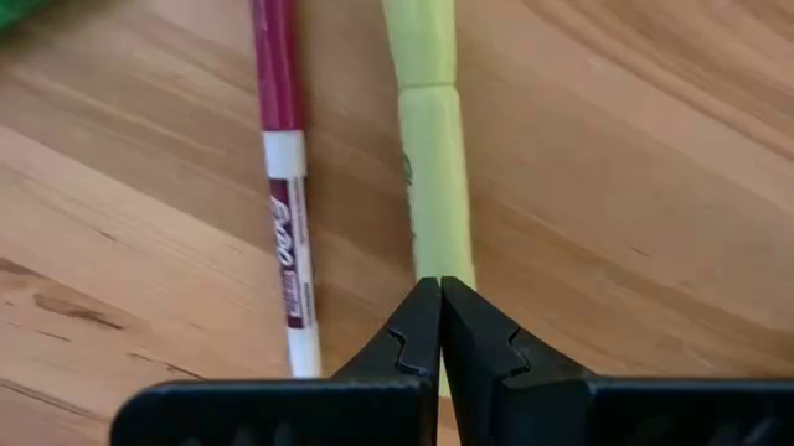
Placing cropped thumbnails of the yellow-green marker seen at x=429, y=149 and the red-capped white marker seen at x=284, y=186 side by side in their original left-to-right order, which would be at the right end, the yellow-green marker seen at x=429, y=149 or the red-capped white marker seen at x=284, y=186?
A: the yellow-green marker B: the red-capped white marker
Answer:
A
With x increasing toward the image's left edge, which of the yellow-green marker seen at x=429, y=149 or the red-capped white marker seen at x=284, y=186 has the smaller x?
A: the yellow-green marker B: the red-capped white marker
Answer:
A
